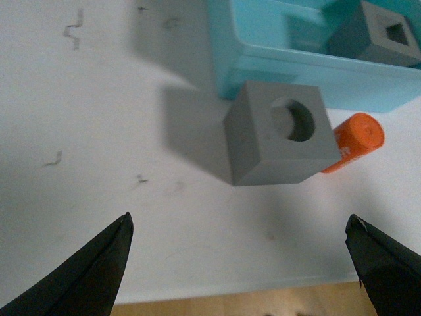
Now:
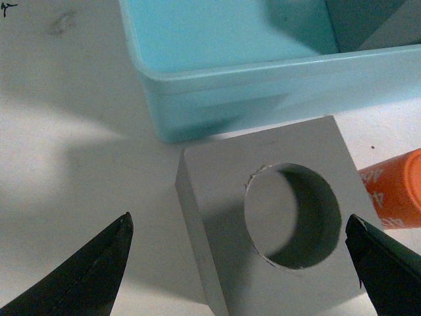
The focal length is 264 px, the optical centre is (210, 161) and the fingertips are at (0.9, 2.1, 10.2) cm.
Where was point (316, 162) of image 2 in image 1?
[306, 102]
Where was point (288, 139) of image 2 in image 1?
[294, 90]
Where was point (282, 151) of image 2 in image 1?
[290, 94]
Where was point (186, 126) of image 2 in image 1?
[239, 84]
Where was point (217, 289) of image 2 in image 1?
[250, 153]
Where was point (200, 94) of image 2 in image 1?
[256, 60]
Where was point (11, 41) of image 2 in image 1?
[142, 26]
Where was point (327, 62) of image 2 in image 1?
[323, 57]
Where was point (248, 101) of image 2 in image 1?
[276, 74]
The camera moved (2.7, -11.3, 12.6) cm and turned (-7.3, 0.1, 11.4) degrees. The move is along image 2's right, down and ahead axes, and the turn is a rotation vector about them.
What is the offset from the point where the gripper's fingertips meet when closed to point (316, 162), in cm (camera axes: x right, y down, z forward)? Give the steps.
Match in image 1: (306, 102)
Lens distortion: small
Without the rotation = (306, 102) rotated by (7.3, -0.1, -11.4) degrees = (292, 47)
Parallax in y = 47 - 162 = -115 px
Pixels from centre = 47 - 161 = -114 px
Depth = (focal length · move down - pixels from centre · move ahead) / parallax = (264 · (-11.3) - (-114) · 12.6) / (-115) = (-2983.2 - (-1436.4)) / (-115) = -1546.8 / (-115) = 13.5 cm
Right of the camera = (x - centre x) · depth / focal length = (316 - 210) · 13.5 / 264 = 5.4 cm
Down from the camera = (y - centre y) · depth / focal length = (162 - 161) · 13.5 / 264 = 0.1 cm
Offset = (right, down, depth) - fingertips = (5.4, 0.1, 13.5) - (0.9, 2.1, 10.2) = (4.5, -2.0, 3.3) cm
Between the fingers? no
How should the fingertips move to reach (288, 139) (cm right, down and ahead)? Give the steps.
Match in image 1: (294, 90)
Lens distortion: small
Without the rotation = (294, 90) rotated by (7.3, -0.1, -11.4) degrees = (278, 36)
Parallax in y = 36 - 139 = -103 px
Pixels from centre = 36 - 161 = -125 px
Depth = (focal length · move down - pixels from centre · move ahead) / parallax = (264 · (-11.3) - (-125) · 12.6) / (-103) = (-2983.2 - (-1575)) / (-103) = -1408.2 / (-103) = 13.7 cm
Right of the camera = (x - centre x) · depth / focal length = (288 - 210) · 13.7 / 264 = 4.0 cm
Down from the camera = (y - centre y) · depth / focal length = (139 - 161) · 13.7 / 264 = -1.1 cm
Offset = (right, down, depth) - fingertips = (4.0, -1.1, 13.7) - (0.9, 2.1, 10.2) = (3.1, -3.2, 3.5) cm
Between the fingers? no
